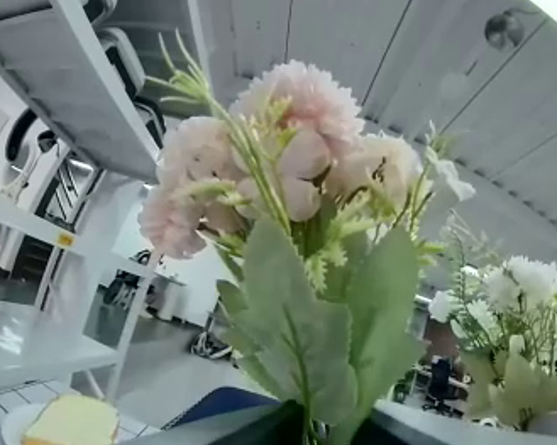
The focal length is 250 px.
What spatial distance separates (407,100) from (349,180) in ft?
7.557

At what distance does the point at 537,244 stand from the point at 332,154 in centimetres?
393.7

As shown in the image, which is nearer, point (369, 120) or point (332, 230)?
point (332, 230)

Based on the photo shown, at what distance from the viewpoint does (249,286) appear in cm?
8.9

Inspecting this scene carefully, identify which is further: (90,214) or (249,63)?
(249,63)

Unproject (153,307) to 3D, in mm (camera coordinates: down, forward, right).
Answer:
(1483, 4448, -2377)

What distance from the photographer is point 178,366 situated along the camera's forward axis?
10.530ft

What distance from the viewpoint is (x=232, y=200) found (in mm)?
112

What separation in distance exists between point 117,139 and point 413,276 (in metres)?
1.159

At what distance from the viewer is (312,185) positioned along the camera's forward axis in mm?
107

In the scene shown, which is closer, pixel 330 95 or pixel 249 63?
pixel 330 95

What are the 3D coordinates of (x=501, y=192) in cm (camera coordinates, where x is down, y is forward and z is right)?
(-43.2, 209.3, 228.8)

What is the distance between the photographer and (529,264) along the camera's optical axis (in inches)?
6.72

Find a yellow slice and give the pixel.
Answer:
[70, 427]

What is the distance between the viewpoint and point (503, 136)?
5.427 feet

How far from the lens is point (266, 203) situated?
0.356 ft

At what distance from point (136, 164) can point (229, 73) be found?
5.403 feet

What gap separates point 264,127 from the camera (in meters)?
0.117
